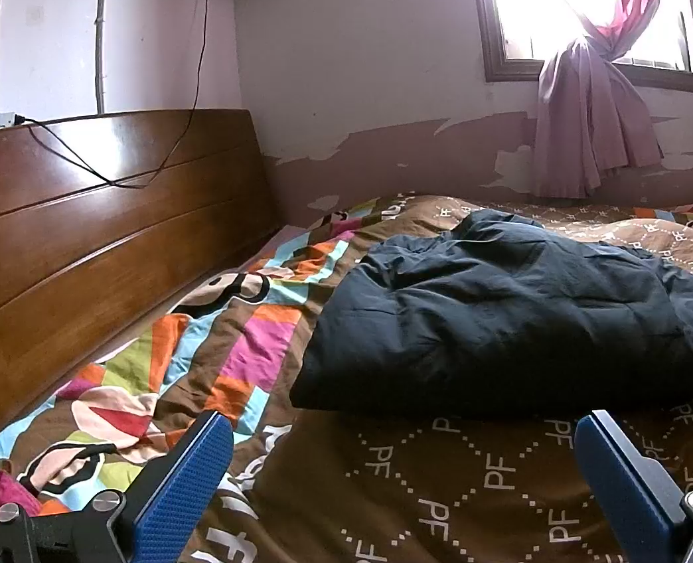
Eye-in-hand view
> What's the depth of the surface at column 366, row 293 in this frame? I need it in centimetres. Number only.
43.1
> is the surface at column 221, row 135 more distant from the lens than the surface at column 173, row 164
(Y/N)
Y
> How much extra distance from the camera does the surface at column 283, row 81 have compared with the surface at column 555, row 293? I need it in centimetres. Number only.
105.9
> The surface at column 651, row 62 closer than 60 centimeters to the lens? (Y/N)
N
> What is the distance between the camera and the surface at column 442, row 150? I need it in centimetres. Number only.
134.5
> Estimate the true distance between the surface at column 651, row 62 and the surface at column 555, row 293. I need it in centimetres. Number only.
144.0
